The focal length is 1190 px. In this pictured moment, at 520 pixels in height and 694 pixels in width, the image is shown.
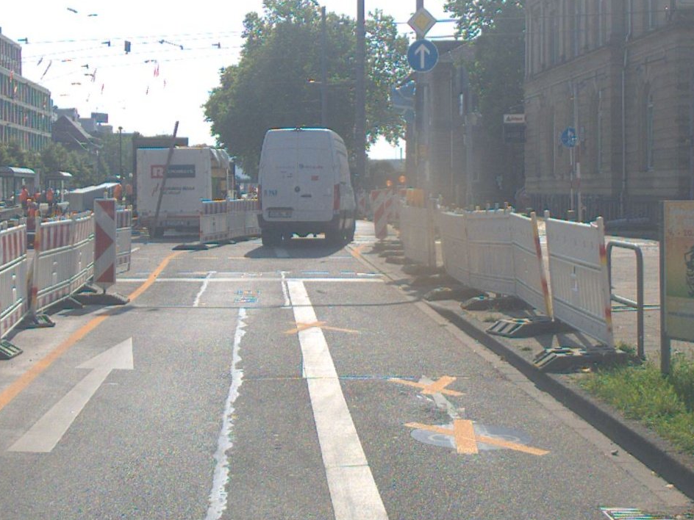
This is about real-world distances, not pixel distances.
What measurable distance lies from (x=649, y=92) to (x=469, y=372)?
3222 cm

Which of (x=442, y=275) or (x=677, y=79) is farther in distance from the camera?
(x=677, y=79)

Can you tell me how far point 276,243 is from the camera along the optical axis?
27.9 metres

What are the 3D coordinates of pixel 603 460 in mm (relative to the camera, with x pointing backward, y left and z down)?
(-6723, -1419, 1053)

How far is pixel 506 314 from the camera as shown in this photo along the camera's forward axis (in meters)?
12.5

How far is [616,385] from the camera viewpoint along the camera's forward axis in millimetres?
8088

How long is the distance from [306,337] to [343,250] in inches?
536

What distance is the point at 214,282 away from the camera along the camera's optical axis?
58.4 feet

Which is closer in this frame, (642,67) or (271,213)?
(271,213)

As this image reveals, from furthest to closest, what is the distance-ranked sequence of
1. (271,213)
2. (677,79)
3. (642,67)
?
1. (642,67)
2. (677,79)
3. (271,213)

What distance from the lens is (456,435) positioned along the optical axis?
7.32 metres

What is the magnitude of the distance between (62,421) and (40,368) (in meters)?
2.11

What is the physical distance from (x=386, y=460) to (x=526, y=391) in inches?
100

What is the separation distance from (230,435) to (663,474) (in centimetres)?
247

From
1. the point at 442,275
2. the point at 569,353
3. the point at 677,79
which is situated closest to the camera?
the point at 569,353

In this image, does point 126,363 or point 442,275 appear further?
point 442,275

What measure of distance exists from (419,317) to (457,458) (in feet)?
22.1

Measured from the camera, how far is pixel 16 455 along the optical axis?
658 cm

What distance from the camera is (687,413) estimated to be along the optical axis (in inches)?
280

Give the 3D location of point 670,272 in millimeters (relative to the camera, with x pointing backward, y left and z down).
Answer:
(-8184, -2194, 75)

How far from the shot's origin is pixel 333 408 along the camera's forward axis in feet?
26.1

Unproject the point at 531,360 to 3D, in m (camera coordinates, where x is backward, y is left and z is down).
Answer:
(-9.88, -1.51, 0.78)

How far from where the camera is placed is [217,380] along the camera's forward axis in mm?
9073
